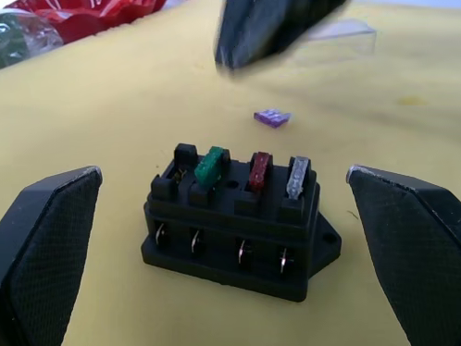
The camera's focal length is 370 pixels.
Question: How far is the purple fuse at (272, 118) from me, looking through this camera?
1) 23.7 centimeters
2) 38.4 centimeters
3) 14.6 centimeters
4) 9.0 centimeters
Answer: 1

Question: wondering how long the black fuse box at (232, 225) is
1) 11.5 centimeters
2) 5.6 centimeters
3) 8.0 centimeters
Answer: 3

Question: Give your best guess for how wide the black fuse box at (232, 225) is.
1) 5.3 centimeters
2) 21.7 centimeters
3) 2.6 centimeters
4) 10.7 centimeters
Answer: 1

